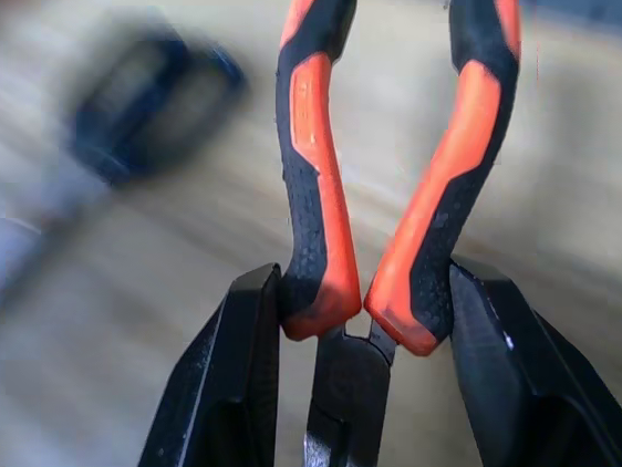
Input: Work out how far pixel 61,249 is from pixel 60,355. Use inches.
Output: 1.6 in
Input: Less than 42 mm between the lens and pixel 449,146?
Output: Nope.
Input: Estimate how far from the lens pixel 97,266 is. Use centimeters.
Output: I'd say 16.7 cm.
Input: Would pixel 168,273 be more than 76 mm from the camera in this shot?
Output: Yep.
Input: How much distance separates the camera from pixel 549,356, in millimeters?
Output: Maybe 66 mm.
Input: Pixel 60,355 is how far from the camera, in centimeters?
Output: Around 15.7 cm.
